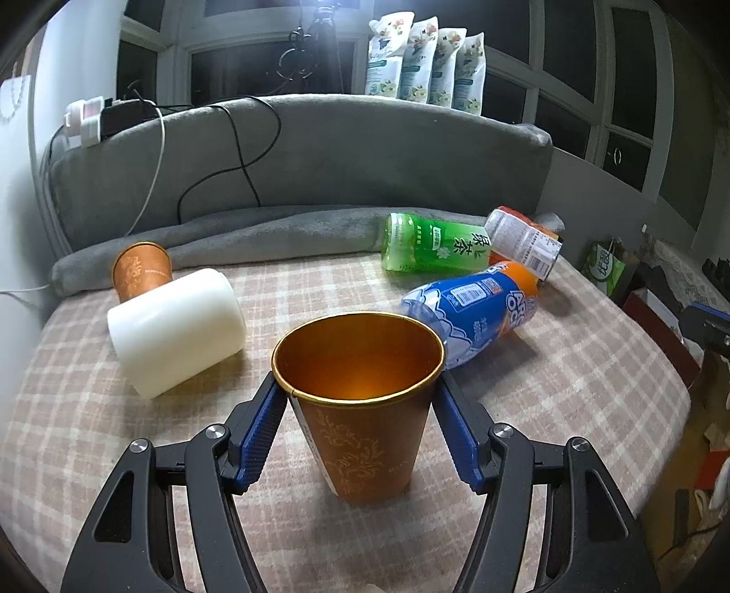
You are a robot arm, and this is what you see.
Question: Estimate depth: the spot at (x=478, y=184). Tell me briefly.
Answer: Maybe 38.1 centimetres.

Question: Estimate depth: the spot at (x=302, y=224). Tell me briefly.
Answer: Maybe 31.5 centimetres.

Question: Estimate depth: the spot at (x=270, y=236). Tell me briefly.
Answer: Maybe 30.7 centimetres.

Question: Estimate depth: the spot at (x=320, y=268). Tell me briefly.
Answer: Maybe 31.9 centimetres.

